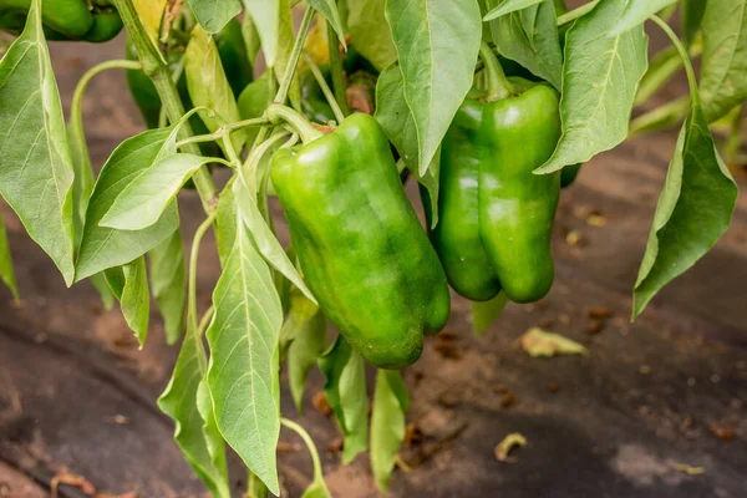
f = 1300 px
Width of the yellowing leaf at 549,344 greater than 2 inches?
No.
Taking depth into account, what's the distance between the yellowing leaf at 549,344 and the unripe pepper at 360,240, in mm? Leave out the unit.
526
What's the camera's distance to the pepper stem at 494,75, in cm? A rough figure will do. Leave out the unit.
64
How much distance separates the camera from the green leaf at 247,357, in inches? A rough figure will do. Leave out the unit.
23
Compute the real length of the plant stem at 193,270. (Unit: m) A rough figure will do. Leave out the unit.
0.06
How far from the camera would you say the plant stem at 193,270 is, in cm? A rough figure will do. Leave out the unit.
64
